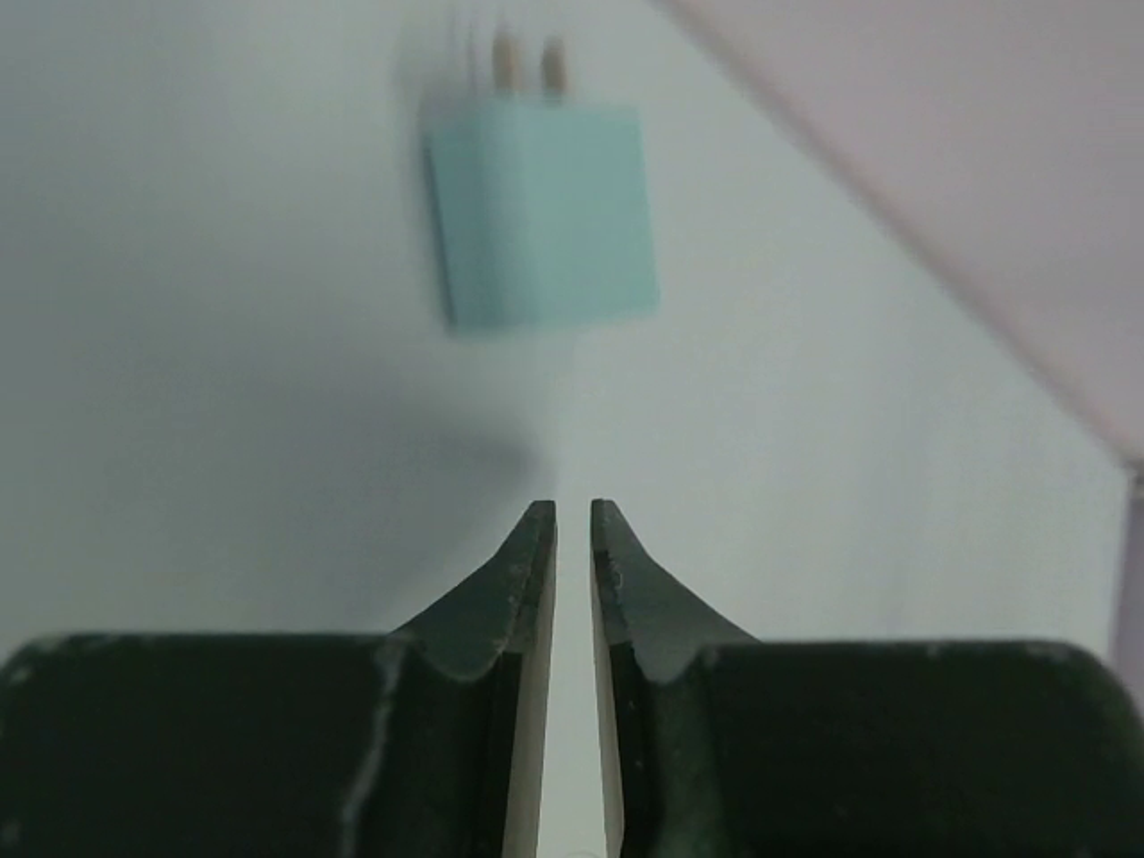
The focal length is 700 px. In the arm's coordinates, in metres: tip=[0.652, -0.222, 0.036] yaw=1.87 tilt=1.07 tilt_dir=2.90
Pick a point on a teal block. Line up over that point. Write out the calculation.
Teal block: at (538, 179)
Where the gripper would land: (550, 514)
Offset right in the image ~ -0.018 m
Offset up in the image ~ 0.065 m
Image right, in the arm's axes = (cos(yaw), sin(yaw)) = (cos(1.87), sin(1.87)) = (-0.295, 0.956)
Image up, in the arm's axes = (-sin(yaw), cos(yaw)) = (-0.956, -0.295)
Move = offset right * image right + offset up * image up = -0.018 * (-0.295, 0.956) + 0.065 * (-0.956, -0.295) = (-0.057, -0.036) m
New position = tip + move = (0.652, -0.222) + (-0.057, -0.036) = (0.595, -0.258) m
Length of the move = sqrt((-0.057)**2 + (-0.036)**2) = 0.067 m
Lined up to begin with (within 0.02 m)? 0.067 >= 0.02, so no
